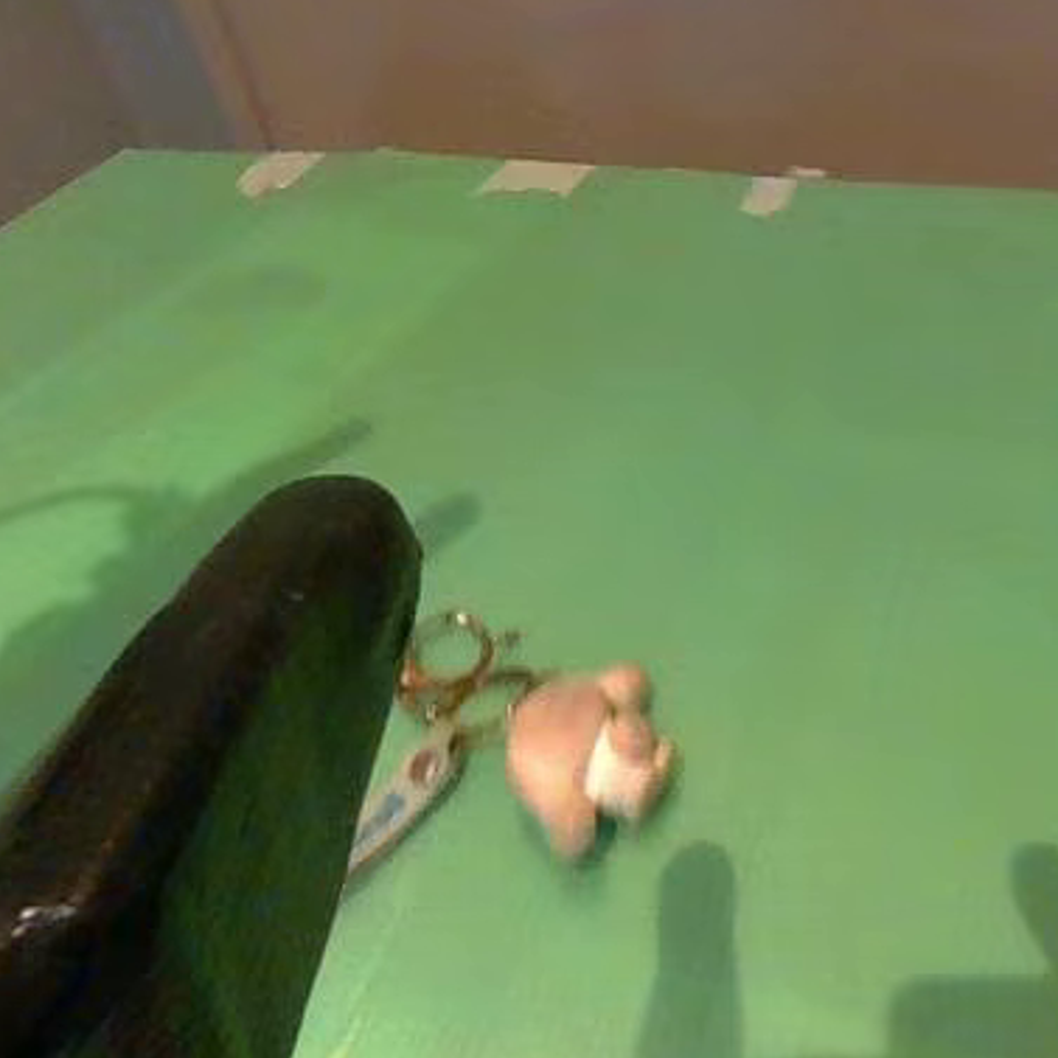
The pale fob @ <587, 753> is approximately 3 centimetres in width.
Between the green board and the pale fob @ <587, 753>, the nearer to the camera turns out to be the pale fob.
